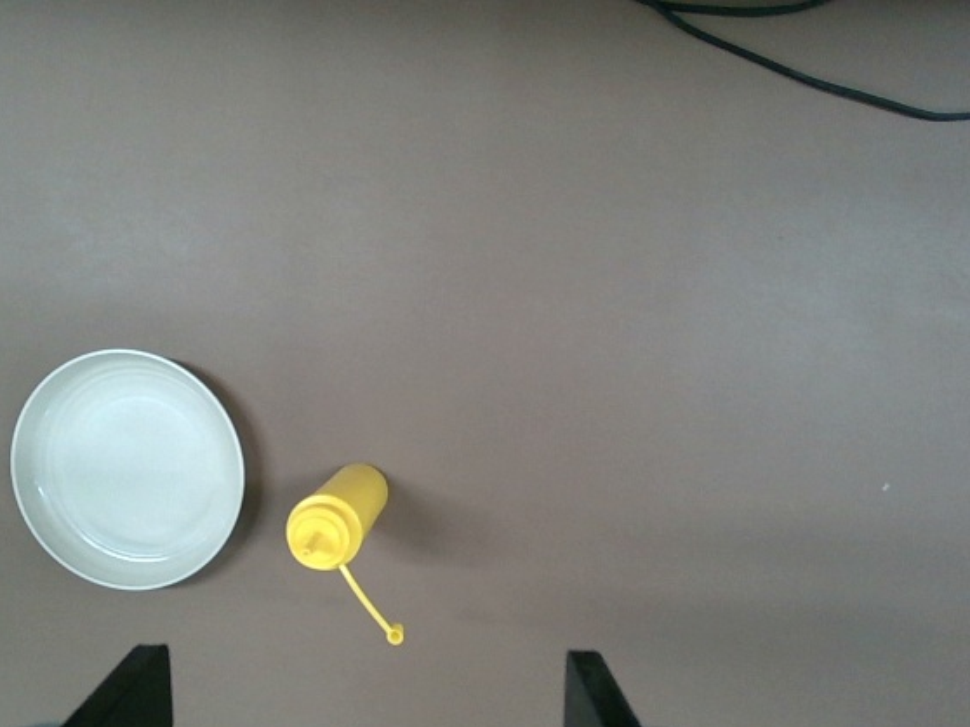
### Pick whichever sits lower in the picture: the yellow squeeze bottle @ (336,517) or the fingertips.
the fingertips

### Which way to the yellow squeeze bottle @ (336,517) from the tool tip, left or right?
left

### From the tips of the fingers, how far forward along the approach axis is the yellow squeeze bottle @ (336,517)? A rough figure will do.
around 9 inches

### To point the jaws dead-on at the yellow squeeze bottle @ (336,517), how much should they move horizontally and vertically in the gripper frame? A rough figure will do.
1 inch left and 1 inch down

